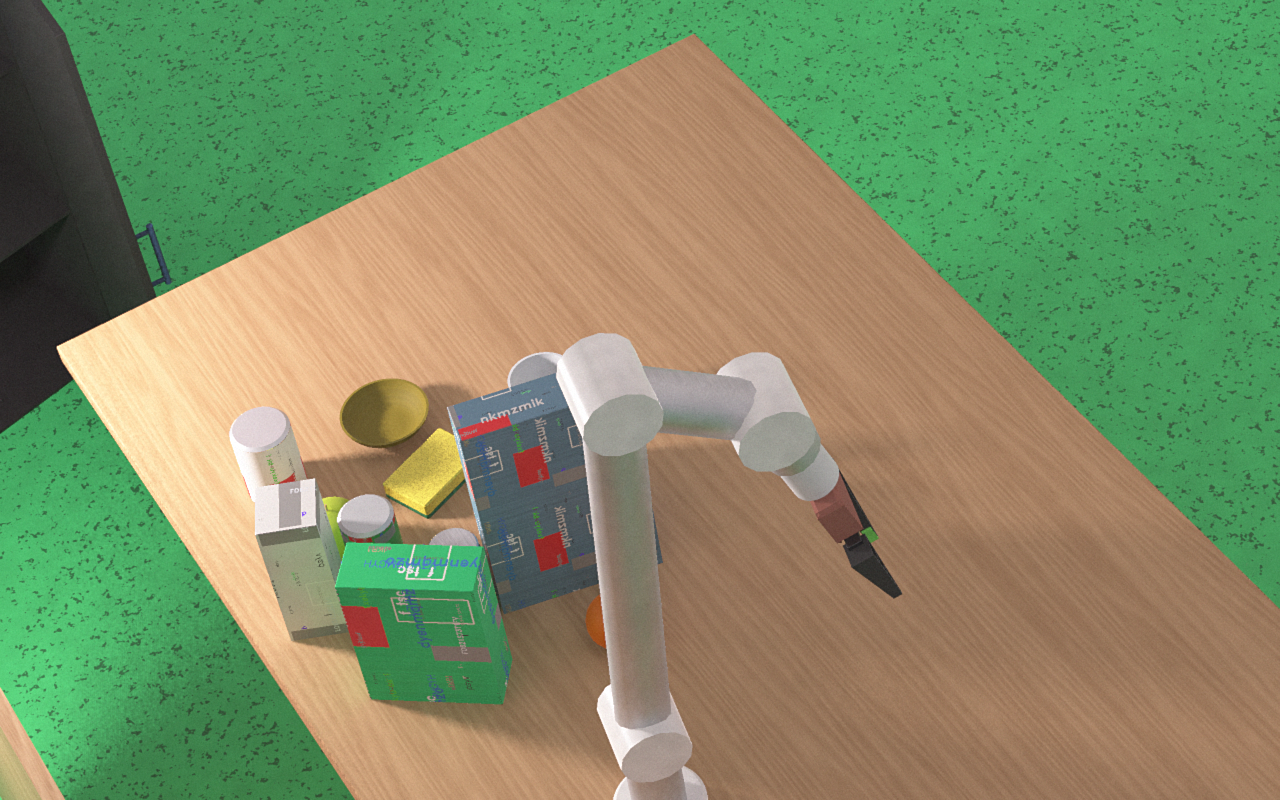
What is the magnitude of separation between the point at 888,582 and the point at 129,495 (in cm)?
217.4

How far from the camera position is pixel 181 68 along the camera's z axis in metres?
5.64

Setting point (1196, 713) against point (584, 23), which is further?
point (584, 23)

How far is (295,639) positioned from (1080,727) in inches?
36.02

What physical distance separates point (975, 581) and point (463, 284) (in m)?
0.83

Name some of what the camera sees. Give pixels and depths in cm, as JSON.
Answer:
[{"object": "can", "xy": [266, 448], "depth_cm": 357.5}]

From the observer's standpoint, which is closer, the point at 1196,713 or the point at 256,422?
the point at 1196,713

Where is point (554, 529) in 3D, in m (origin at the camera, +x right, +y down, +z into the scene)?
(-0.097, 0.147, 3.419)

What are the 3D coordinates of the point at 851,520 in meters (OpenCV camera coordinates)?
(0.209, 0.119, 2.964)

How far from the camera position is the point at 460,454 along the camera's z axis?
3.34 m

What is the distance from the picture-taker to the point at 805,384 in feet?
12.08

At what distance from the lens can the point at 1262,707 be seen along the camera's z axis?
327.2 cm

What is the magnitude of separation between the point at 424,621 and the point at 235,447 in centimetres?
41.6

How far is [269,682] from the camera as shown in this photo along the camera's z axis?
4611 mm

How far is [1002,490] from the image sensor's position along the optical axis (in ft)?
11.57

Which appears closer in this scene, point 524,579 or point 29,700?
point 524,579

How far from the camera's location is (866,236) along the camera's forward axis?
3.84 m

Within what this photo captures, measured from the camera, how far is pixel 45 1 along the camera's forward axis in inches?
229.49
